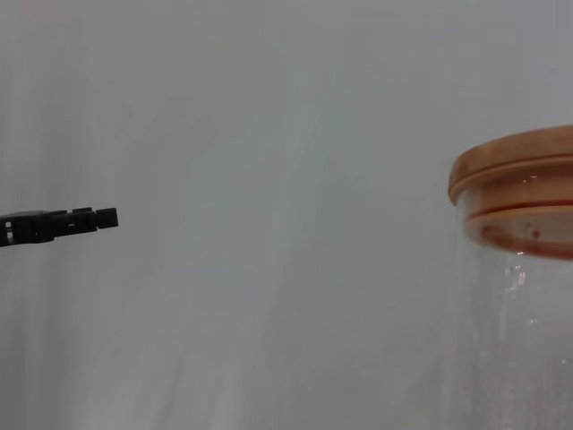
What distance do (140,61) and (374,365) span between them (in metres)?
0.315

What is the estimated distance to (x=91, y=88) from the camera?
1.510 feet

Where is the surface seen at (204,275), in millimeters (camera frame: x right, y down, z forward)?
(-71, 47, 436)

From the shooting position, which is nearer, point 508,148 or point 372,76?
point 508,148

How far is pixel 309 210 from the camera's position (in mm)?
440

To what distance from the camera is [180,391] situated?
42.4cm

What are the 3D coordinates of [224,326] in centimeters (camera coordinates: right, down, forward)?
(-5.4, 8.7, 43.0)

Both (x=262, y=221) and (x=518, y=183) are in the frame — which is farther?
(x=262, y=221)

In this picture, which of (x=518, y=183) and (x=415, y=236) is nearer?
(x=518, y=183)

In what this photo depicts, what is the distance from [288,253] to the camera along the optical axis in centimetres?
43.6

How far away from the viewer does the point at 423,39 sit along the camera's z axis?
470 millimetres

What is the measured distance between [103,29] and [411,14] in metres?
0.265

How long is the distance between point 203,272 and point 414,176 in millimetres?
188

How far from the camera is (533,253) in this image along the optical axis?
325mm

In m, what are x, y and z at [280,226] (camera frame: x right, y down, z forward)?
(-0.010, 0.007, 0.439)

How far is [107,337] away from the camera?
0.432m

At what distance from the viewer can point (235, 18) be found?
1.535 ft

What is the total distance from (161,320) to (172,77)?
202 mm

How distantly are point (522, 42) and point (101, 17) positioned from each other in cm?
35.4

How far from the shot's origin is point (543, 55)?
0.443 meters

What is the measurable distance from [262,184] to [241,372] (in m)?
0.151
